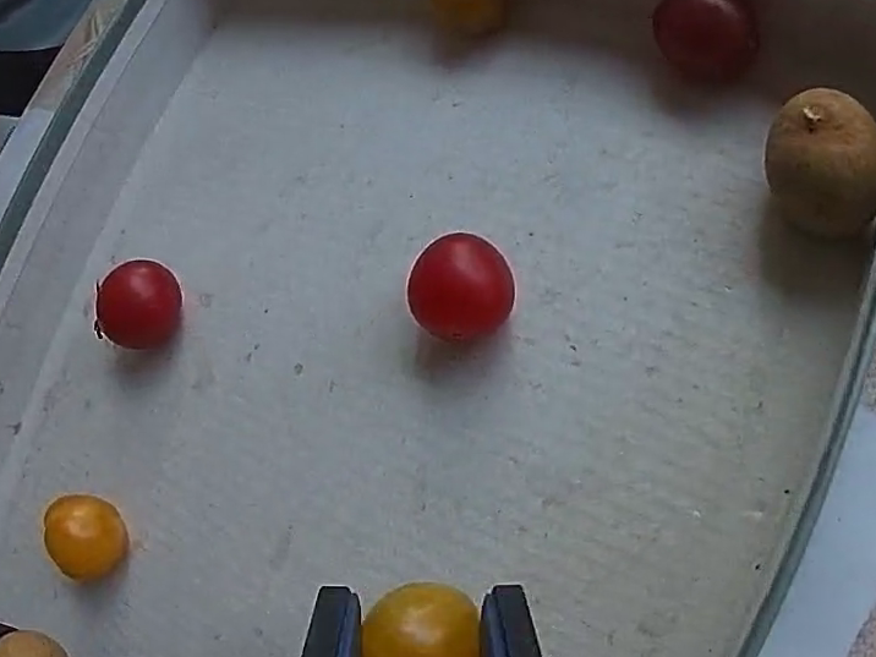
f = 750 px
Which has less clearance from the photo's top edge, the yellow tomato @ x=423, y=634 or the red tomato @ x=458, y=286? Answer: the red tomato
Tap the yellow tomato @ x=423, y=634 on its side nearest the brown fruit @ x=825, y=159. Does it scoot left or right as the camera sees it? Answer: left
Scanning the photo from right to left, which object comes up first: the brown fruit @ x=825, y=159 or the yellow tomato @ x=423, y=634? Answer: the brown fruit
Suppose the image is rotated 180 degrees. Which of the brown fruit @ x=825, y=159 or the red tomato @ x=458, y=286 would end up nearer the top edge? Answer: the red tomato
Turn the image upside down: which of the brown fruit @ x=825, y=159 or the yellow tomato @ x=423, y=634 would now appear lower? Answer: the brown fruit
